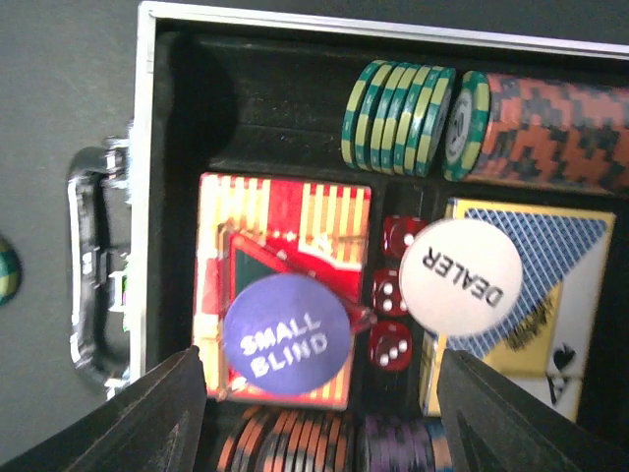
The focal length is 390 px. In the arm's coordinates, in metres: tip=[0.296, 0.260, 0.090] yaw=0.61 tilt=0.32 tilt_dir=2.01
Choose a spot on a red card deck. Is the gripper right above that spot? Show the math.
Red card deck: at (280, 226)
Going straight down, the gripper lands at: (314, 313)
Gap right in the picture ≈ -0.012 m
Gap up in the picture ≈ 0.030 m
Picture right, in the arm's axes = (cos(yaw), sin(yaw)) = (cos(0.61), sin(0.61)) = (0.820, 0.573)
Picture up, in the arm's axes = (-sin(yaw), cos(yaw)) = (-0.573, 0.820)
Move = gap right * picture right + gap up * picture up = -0.012 * (0.820, 0.573) + 0.030 * (-0.573, 0.820) = (-0.027, 0.018) m
New position = tip + move = (0.296, 0.260) + (-0.027, 0.018) = (0.269, 0.278) m
Distance to move = sqrt((-0.027)^2 + 0.018^2) = 0.032 m
Lined up (within 0.02 m)? 0.032 >= 0.02, so no
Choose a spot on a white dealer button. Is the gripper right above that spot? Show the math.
White dealer button: at (464, 275)
Going straight down, the gripper lands at: (314, 313)
Gap right in the picture ≈ 0.058 m
Gap up in the picture ≈ 0.011 m
Picture right, in the arm's axes = (cos(yaw), sin(yaw)) = (cos(0.61), sin(0.61)) = (0.820, 0.573)
Picture up, in the arm's axes = (-sin(yaw), cos(yaw)) = (-0.573, 0.820)
Move = gap right * picture right + gap up * picture up = 0.058 * (0.820, 0.573) + 0.011 * (-0.573, 0.820) = (0.041, 0.042) m
New position = tip + move = (0.296, 0.260) + (0.041, 0.042) = (0.337, 0.302) m
Distance to move = sqrt(0.041^2 + 0.042^2) = 0.059 m
Lined up (within 0.02 m)? 0.059 >= 0.02, so no
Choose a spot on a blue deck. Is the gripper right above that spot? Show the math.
Blue deck: at (535, 295)
Going straight down, the gripper lands at: (314, 313)
Gap right in the picture ≈ 0.089 m
Gap up in the picture ≈ 0.001 m
Picture right, in the arm's axes = (cos(yaw), sin(yaw)) = (cos(0.61), sin(0.61)) = (0.820, 0.573)
Picture up, in the arm's axes = (-sin(yaw), cos(yaw)) = (-0.573, 0.820)
Move = gap right * picture right + gap up * picture up = 0.089 * (0.820, 0.573) + 0.001 * (-0.573, 0.820) = (0.072, 0.052) m
New position = tip + move = (0.296, 0.260) + (0.072, 0.052) = (0.368, 0.312) m
Distance to move = sqrt(0.072^2 + 0.052^2) = 0.089 m
Lined up (within 0.02 m)? 0.089 >= 0.02, so no
